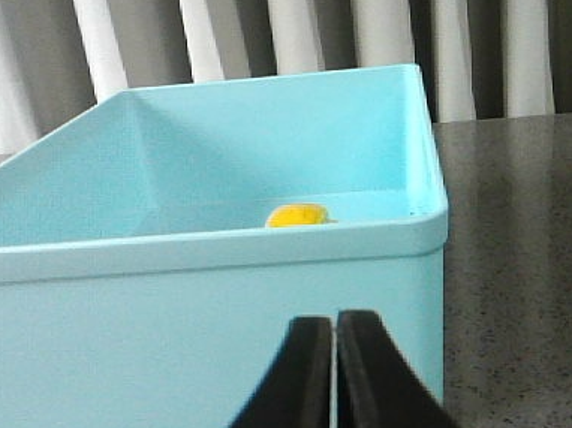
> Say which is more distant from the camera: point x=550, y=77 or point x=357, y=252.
point x=550, y=77
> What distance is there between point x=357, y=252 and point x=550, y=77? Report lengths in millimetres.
560
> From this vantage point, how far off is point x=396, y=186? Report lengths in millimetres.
587
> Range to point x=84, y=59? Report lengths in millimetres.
879
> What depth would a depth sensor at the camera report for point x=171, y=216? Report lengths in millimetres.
592
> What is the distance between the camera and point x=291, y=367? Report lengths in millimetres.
95
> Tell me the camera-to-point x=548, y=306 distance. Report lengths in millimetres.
403
